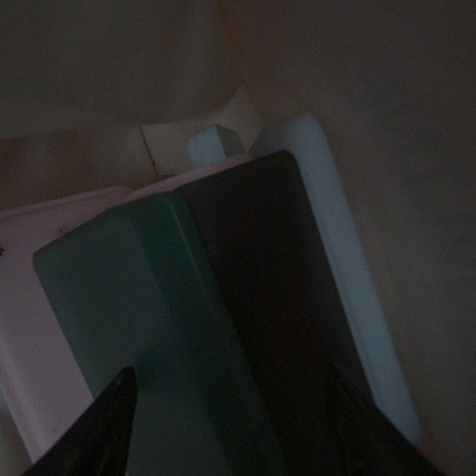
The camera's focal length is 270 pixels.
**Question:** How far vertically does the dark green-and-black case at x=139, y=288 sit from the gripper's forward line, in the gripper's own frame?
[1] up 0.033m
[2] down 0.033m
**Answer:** 1

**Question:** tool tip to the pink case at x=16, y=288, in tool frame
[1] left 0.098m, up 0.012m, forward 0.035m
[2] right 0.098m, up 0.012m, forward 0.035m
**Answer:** 1

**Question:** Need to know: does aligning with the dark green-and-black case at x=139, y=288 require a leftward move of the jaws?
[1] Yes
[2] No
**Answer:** 1

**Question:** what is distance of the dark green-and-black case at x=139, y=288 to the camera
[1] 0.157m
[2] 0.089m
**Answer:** 2

